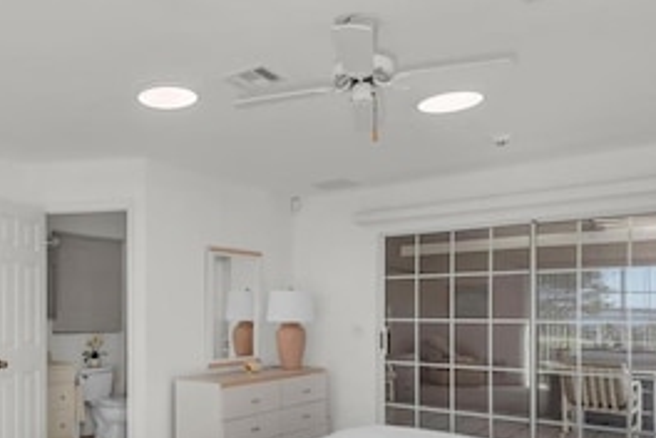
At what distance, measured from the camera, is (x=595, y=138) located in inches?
182

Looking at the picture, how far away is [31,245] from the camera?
403 centimetres

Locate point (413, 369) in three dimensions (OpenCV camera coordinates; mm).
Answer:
(719, 1447, 5698)

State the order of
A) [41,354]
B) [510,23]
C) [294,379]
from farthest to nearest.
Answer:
[294,379] > [41,354] > [510,23]

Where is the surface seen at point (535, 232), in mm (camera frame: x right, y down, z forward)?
(1558, 176, 5385)

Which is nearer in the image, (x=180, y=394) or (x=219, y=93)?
(x=219, y=93)

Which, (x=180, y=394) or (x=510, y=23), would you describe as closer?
(x=510, y=23)

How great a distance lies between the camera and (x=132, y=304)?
417 centimetres

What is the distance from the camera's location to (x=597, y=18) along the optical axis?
2.81 m

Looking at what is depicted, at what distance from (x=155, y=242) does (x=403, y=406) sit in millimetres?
2940

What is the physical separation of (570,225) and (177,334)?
10.7 feet

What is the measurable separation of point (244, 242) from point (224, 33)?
3.02 m

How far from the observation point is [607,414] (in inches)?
213

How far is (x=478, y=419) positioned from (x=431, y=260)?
4.85 feet

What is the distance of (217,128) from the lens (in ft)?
12.3

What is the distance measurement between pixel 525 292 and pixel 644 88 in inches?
83.4

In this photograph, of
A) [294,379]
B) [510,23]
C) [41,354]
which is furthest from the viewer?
[294,379]

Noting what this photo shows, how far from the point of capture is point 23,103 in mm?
3027

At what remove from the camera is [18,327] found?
3831 mm

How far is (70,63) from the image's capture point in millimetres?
2608

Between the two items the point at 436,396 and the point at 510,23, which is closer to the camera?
the point at 510,23

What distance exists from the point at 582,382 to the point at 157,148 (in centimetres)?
390

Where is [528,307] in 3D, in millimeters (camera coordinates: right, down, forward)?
(1538, 789, 5371)
